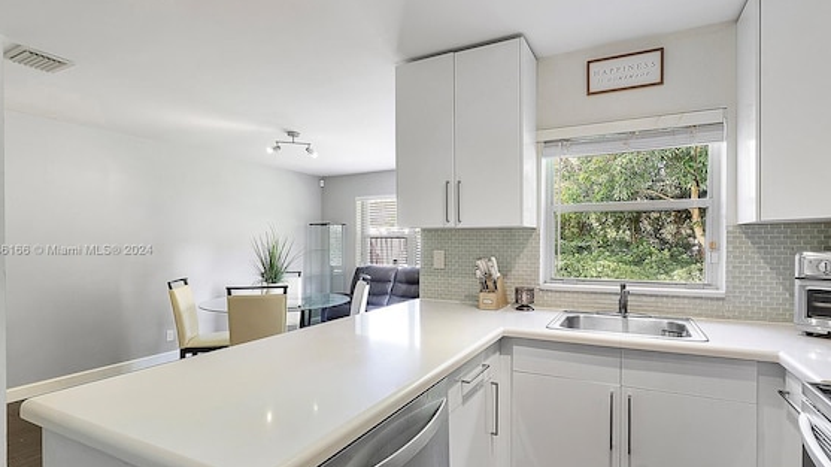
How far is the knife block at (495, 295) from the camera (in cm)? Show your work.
Endpoints: (499, 276), (499, 309)
Real size ≈ 18.9 cm
Size in pixels = 309 - 276 = 33 px
Focal length ≈ 410 px
Distance from the camera = focal length × real size / size in pixels = 410 × 18.9 / 33 = 234.8 cm
